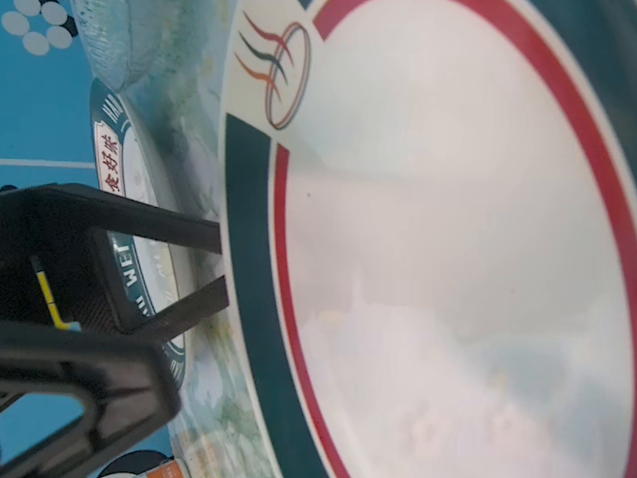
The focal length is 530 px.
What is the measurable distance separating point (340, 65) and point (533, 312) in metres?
0.074

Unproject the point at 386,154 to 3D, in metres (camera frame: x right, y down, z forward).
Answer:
(0.017, -0.019, 0.129)

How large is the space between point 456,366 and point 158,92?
24.1 centimetres

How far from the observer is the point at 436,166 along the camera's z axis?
113 millimetres

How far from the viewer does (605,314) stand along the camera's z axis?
0.080 metres

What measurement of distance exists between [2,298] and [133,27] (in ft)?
0.569

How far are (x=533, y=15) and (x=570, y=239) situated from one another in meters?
0.035

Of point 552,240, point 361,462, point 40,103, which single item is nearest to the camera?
point 552,240

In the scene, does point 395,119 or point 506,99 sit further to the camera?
point 395,119

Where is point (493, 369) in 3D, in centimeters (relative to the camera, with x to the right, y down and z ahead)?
(3.9, 2.7, 11.0)

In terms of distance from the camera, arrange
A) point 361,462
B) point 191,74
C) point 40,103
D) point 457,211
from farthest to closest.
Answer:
1. point 40,103
2. point 191,74
3. point 361,462
4. point 457,211

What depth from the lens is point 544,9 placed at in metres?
0.075

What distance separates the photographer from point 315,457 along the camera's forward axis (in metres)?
0.169

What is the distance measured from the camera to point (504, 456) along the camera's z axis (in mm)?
111

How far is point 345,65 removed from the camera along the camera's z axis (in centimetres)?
13.3

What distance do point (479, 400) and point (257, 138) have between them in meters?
0.100

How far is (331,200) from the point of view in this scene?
15.6 cm

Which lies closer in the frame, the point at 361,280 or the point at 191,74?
the point at 361,280

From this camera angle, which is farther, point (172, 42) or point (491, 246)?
point (172, 42)

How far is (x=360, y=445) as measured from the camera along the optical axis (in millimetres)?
159

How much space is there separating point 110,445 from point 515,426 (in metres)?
0.083

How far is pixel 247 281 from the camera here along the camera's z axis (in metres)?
0.187

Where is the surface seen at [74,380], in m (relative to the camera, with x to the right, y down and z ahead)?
(-0.044, 0.026, 0.116)
